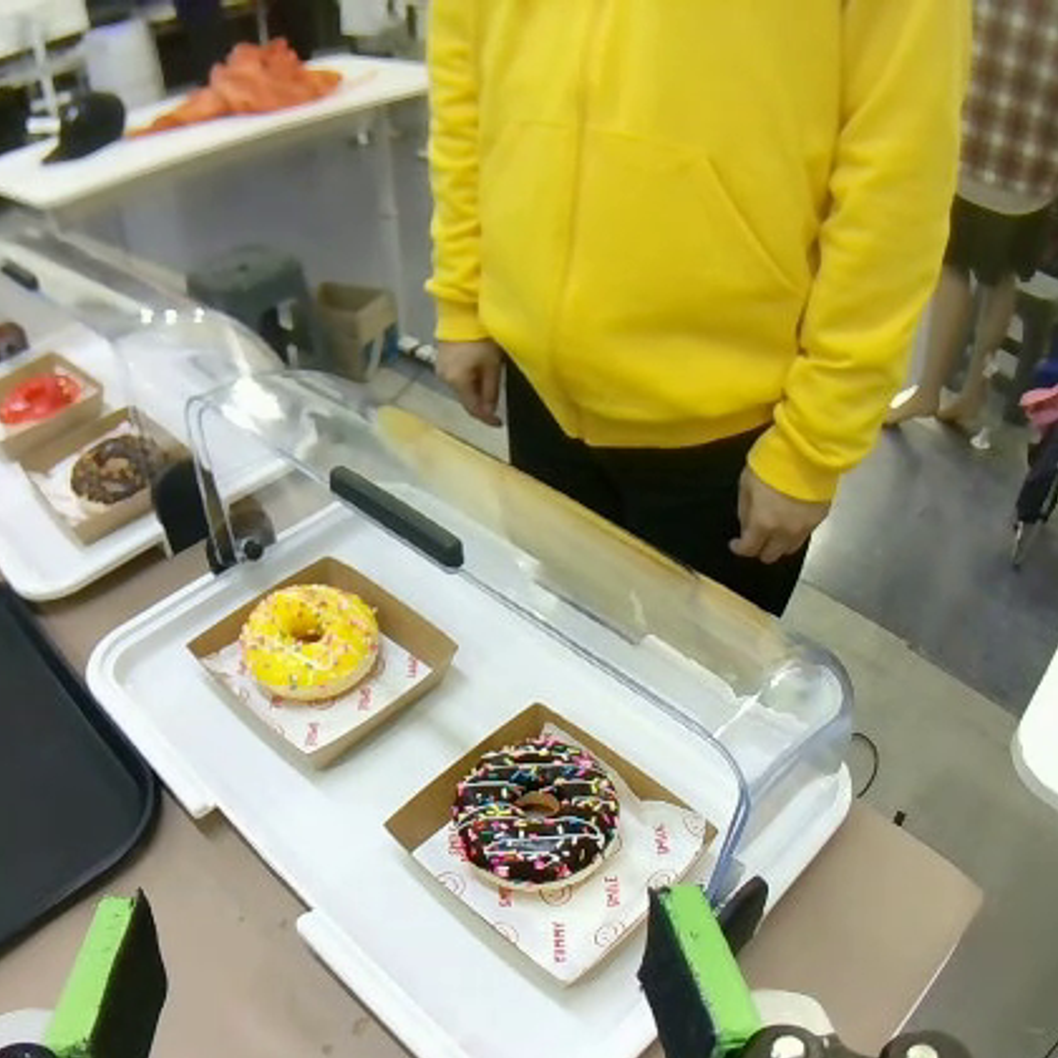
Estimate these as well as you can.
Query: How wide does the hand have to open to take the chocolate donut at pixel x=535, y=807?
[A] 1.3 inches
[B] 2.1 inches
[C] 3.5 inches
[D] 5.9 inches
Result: C
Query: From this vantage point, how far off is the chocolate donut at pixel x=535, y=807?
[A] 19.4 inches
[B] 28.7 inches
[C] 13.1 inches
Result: A
